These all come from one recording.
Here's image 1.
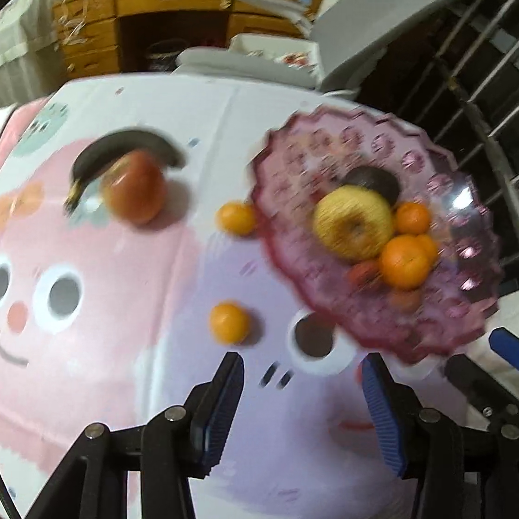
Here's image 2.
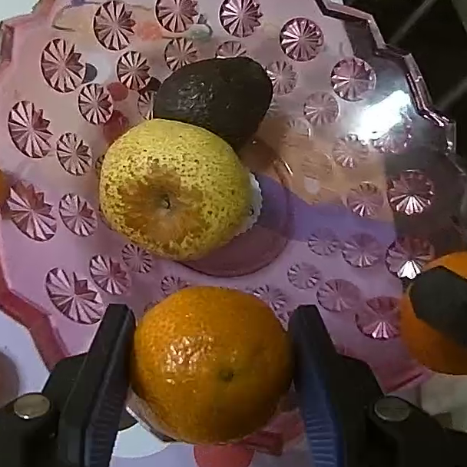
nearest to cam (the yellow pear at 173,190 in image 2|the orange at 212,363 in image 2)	the orange
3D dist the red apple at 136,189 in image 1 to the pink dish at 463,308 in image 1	0.32 metres
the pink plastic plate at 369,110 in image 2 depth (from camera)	0.29 metres
